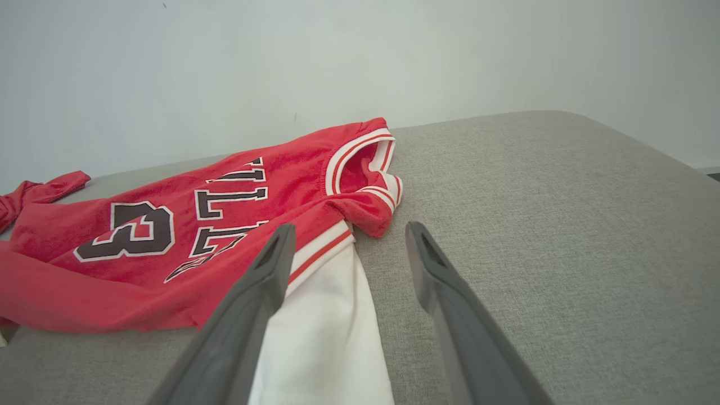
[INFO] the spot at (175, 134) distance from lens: 639 mm.
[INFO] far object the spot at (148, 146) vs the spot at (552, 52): The spot at (148, 146).
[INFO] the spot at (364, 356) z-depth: 157 mm.
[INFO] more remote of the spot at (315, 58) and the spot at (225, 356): The spot at (315, 58).
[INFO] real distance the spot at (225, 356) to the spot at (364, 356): 112 mm.
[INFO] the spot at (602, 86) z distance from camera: 579 mm.
